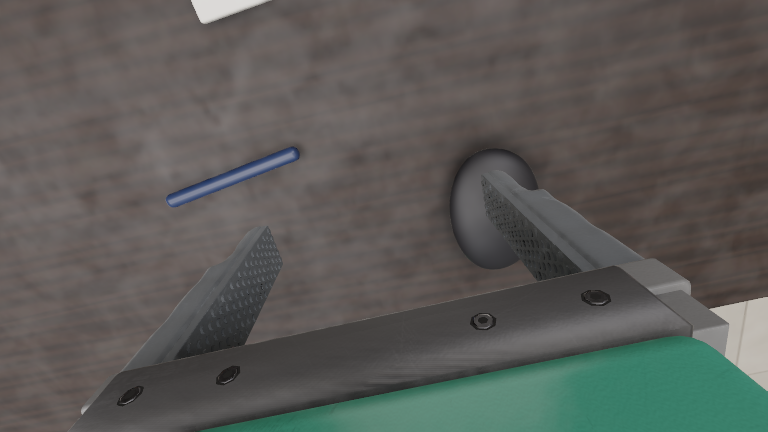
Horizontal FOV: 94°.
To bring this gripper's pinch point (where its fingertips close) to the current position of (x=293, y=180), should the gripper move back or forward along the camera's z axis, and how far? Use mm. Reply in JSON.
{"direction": "forward", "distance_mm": 164}

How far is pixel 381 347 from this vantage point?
0.07m

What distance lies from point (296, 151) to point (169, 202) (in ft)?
0.44

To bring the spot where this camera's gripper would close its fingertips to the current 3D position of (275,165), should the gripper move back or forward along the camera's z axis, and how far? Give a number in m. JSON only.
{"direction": "forward", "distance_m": 0.146}

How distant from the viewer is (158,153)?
33.6 centimetres

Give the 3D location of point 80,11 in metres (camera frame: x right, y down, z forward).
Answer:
(-0.248, -0.167, 0.292)

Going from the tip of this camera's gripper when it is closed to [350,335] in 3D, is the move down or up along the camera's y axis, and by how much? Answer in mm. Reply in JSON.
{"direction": "down", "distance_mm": 22}

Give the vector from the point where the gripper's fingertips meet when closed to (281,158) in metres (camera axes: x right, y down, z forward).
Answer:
(-0.091, -0.055, 0.143)

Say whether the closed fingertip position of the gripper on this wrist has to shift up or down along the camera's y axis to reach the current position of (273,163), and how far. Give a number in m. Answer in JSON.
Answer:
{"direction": "up", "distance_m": 0.051}

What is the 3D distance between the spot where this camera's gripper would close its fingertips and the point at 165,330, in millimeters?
104

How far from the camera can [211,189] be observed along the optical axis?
338mm

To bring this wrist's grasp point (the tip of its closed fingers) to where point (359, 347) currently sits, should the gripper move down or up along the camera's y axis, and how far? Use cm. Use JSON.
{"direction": "down", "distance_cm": 2.3}

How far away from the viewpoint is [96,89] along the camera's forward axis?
31.4cm

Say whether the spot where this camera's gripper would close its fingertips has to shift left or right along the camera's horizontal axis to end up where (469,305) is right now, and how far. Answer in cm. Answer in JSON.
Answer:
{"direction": "right", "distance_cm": 2.0}

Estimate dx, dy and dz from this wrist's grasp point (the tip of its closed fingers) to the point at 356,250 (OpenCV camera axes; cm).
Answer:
(-2.6, 3.4, 19.5)

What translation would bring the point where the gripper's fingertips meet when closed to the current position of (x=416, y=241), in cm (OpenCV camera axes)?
(3.8, 2.5, 19.3)

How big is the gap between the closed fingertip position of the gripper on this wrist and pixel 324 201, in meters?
0.18

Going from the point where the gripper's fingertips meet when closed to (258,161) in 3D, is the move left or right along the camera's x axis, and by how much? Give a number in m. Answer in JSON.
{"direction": "left", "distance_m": 0.113}
